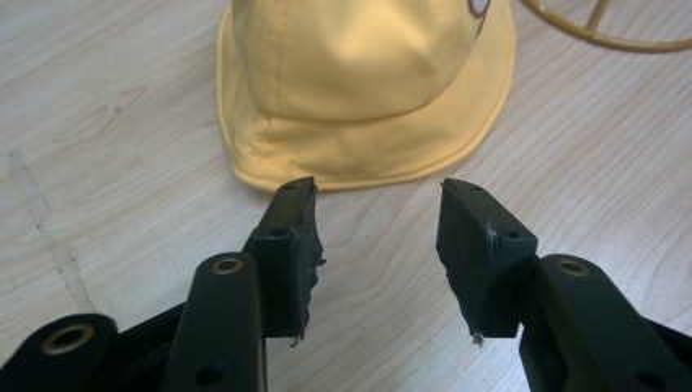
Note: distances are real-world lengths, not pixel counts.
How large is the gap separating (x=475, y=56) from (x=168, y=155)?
18.3cm

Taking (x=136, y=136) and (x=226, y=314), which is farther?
(x=136, y=136)

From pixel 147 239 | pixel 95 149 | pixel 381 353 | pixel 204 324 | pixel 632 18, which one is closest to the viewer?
pixel 204 324

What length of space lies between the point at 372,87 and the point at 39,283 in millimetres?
191

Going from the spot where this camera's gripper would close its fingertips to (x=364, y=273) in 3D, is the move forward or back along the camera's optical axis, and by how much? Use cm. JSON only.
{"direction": "forward", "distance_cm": 6.2}

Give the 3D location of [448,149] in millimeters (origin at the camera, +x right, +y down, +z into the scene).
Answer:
(54, -25, 189)

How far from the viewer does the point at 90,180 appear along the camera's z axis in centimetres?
20.1

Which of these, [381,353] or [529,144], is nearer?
[381,353]

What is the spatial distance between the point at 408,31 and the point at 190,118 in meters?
0.143

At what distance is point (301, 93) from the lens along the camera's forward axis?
5.81 inches

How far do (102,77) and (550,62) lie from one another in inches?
11.42

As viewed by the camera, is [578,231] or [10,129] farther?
[10,129]

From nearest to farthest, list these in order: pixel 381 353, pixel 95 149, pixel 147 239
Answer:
pixel 381 353 < pixel 147 239 < pixel 95 149

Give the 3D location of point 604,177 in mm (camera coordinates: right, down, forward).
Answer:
(141, -10, 191)

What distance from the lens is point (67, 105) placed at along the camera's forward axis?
0.731 ft

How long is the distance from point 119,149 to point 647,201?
0.295 metres

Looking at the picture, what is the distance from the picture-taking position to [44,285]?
0.178m

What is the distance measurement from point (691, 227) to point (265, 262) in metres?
0.218

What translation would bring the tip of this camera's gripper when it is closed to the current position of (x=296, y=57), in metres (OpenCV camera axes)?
(-0.029, -0.061, 0.024)

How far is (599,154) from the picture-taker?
0.646 ft

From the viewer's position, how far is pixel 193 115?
216mm

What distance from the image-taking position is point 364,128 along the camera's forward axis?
0.167 m

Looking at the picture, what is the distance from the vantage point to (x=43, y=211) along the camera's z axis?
0.194 m

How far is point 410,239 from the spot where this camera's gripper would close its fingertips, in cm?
7.4

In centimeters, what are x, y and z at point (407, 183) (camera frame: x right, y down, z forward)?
(3.3, -0.7, 19.4)

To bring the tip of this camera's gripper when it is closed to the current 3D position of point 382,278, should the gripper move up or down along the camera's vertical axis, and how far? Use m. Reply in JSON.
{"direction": "down", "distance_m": 0.033}

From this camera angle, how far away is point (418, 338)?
0.535 feet
